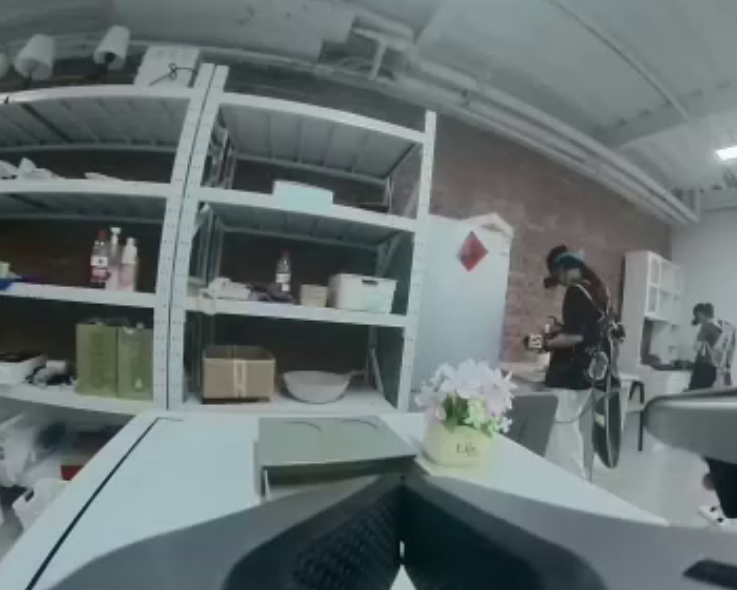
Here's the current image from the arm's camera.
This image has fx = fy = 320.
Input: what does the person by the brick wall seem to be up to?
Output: they seem to be working with a handheld device while wearing headgear and a backpack-like rig.
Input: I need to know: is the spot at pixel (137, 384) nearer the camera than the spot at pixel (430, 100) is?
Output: yes
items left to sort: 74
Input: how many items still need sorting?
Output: there are 74 items left to sort.
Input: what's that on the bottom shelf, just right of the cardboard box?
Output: a pale bowl or basin
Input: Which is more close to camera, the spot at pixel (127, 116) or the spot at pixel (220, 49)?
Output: the spot at pixel (127, 116)
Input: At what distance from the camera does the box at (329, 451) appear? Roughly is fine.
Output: approx. 0.4 m
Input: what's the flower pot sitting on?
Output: it's sitting on the white table, next to a flat grey-green box.
